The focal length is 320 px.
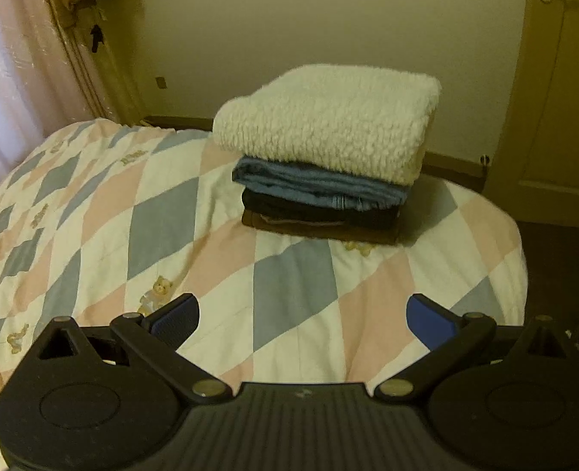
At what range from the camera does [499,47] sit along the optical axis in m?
0.878

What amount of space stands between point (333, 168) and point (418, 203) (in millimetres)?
221

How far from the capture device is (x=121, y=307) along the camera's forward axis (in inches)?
18.12

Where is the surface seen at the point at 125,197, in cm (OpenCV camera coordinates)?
(-31.5, -6.9, 55.4)

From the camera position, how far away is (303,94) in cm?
38.7

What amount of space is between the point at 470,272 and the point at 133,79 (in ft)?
7.288

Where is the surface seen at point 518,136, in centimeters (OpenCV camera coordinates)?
(78.6, -33.0, 85.0)

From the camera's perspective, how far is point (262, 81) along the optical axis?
1.497m

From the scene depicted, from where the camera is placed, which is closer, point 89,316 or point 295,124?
point 295,124

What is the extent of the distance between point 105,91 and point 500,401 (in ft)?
6.890

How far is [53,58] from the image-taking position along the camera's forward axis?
3.819 ft

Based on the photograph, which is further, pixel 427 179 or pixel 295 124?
pixel 427 179

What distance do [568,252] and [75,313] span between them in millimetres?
1639

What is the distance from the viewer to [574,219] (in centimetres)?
100.2

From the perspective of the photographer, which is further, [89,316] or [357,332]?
[89,316]

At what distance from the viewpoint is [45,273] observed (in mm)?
530

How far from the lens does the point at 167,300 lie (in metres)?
0.465

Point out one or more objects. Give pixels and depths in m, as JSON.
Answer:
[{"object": "quilt", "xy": [151, 220], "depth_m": 0.535}, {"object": "cream fleece garment", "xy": [331, 125], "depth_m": 0.345}, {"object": "black garment", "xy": [310, 211], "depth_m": 0.453}]
